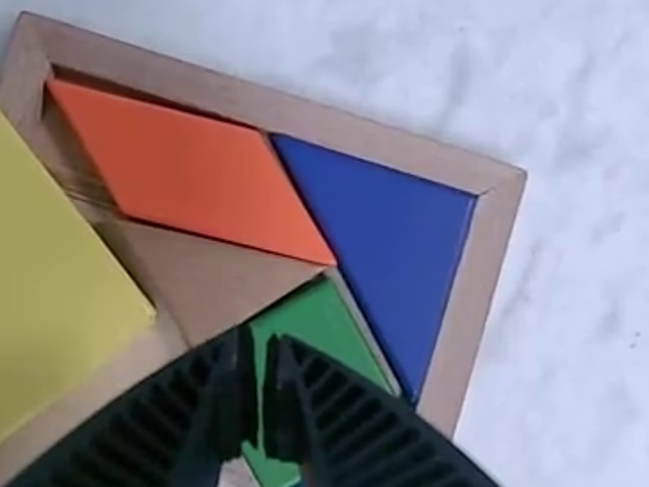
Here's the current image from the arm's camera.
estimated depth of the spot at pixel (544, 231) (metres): 0.196
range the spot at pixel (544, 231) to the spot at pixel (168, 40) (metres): 0.100
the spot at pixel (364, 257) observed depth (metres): 0.186
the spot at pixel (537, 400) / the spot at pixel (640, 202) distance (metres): 0.053
